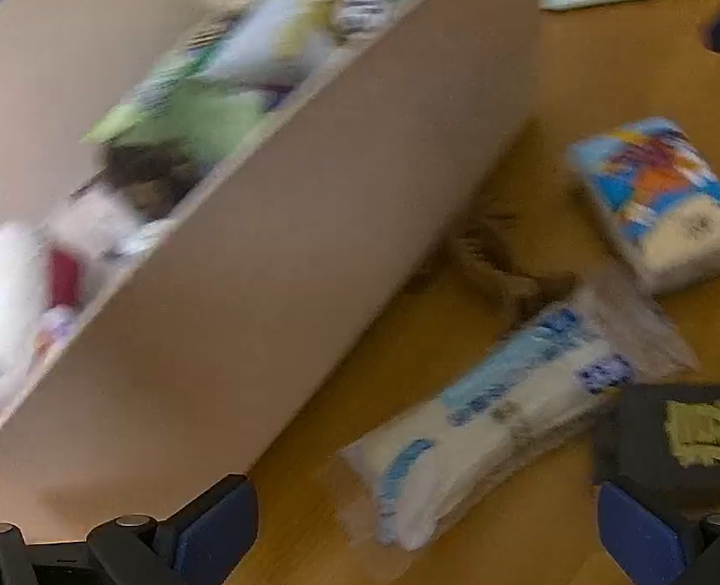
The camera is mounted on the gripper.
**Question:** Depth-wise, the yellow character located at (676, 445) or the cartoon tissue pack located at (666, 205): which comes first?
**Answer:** The yellow character.

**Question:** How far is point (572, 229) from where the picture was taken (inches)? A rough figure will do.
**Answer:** 10 inches.

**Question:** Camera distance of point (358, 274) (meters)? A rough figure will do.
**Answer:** 0.20 meters.

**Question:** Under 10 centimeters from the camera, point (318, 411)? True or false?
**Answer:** False.

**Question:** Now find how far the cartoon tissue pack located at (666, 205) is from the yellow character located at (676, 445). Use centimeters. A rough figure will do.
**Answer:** 9 centimeters.

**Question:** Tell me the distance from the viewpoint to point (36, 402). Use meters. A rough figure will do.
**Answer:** 0.12 meters.

